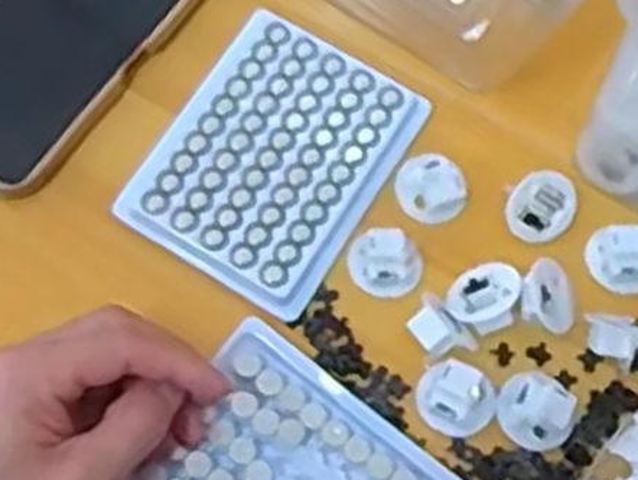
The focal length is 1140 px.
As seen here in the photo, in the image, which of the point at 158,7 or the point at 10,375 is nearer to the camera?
the point at 10,375

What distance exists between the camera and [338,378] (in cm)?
49.0

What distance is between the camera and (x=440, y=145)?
1.829ft

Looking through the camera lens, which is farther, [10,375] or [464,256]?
[464,256]

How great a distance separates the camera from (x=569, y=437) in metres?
0.49

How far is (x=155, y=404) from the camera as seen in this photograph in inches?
16.85

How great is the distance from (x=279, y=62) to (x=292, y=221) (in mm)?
78

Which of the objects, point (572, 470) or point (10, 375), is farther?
point (572, 470)

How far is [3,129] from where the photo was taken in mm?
517

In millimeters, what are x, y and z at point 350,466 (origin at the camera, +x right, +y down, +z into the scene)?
(12, 93, 472)

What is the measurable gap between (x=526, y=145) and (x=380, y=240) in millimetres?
102

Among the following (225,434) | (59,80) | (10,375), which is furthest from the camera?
(59,80)

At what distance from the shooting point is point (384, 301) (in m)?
0.51

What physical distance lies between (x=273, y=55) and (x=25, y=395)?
0.691ft

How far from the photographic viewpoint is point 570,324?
19.99 inches

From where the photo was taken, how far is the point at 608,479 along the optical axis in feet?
1.58

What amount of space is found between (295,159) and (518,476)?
165 millimetres

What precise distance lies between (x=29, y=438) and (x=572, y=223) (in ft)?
0.88

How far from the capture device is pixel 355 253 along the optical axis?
512 mm

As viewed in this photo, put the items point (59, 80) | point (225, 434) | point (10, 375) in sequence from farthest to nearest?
point (59, 80) > point (225, 434) > point (10, 375)

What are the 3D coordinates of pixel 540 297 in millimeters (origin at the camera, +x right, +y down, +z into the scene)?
(93, 24, 495)

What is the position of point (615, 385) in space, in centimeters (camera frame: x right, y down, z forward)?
(12.6, 6.2, 50.5)

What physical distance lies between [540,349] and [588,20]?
0.513ft
